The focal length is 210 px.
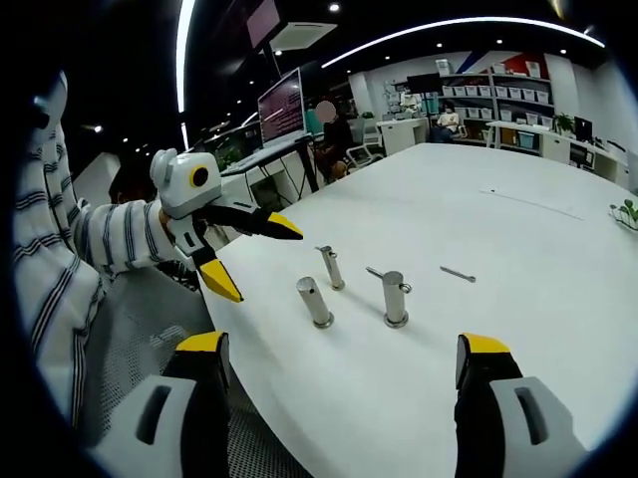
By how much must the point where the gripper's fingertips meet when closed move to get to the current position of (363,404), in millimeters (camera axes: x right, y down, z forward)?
(23, 80, 19)

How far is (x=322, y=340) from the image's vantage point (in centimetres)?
21.7

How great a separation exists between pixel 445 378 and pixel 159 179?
354 millimetres

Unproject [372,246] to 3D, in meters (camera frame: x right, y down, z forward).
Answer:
(0.065, 0.004, 0.340)

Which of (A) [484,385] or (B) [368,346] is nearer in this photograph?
(A) [484,385]

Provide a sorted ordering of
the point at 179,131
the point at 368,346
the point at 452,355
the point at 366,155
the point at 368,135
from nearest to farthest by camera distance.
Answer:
the point at 452,355 < the point at 368,346 < the point at 366,155 < the point at 368,135 < the point at 179,131

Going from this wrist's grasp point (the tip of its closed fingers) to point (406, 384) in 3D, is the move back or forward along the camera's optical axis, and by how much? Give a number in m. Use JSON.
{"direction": "forward", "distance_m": 0.024}

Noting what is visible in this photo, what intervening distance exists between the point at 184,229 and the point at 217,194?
0.07 m

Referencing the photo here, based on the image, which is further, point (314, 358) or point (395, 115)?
point (395, 115)

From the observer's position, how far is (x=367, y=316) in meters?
0.23

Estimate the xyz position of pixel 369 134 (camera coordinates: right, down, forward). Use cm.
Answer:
(63.1, -187.2, 323.6)

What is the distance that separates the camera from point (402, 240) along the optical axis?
0.33 meters

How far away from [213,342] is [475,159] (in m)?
0.86

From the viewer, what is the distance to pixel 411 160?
0.72 m

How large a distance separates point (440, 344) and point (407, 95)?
205.70 inches

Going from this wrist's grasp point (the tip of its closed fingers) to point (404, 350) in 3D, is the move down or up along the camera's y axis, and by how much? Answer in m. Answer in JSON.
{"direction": "down", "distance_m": 0.043}

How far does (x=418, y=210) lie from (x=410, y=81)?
4015 millimetres

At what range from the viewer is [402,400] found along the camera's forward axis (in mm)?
138

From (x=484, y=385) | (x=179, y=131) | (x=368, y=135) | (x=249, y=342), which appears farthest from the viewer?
(x=179, y=131)

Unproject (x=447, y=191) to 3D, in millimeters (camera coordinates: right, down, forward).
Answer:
(272, -125, 438)

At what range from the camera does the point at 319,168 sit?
2.29 meters

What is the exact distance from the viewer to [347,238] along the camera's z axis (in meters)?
0.38

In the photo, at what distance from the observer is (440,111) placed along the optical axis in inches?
129.91

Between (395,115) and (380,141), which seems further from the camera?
(395,115)

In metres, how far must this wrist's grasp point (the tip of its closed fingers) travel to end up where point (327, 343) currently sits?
0.10

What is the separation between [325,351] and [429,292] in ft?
0.45

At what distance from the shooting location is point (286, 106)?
0.61 m
